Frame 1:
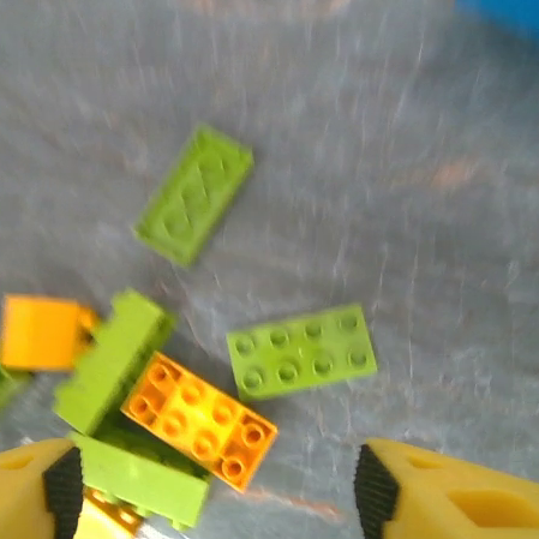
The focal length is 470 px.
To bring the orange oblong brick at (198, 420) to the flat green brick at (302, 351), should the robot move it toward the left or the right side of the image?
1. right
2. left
1
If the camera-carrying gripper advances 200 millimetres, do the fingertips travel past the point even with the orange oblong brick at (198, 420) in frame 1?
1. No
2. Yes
2
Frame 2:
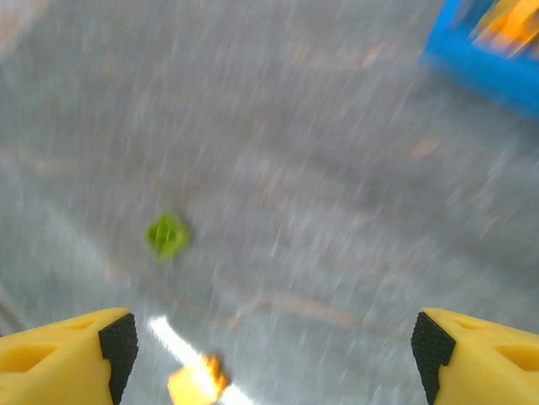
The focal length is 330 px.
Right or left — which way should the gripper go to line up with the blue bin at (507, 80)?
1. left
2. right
2
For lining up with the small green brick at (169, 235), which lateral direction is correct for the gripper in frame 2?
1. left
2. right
1
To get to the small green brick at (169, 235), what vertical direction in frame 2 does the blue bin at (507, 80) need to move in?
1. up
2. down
2
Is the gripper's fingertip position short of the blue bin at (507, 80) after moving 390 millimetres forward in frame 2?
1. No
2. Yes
1
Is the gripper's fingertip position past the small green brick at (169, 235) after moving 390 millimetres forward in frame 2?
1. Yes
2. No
1
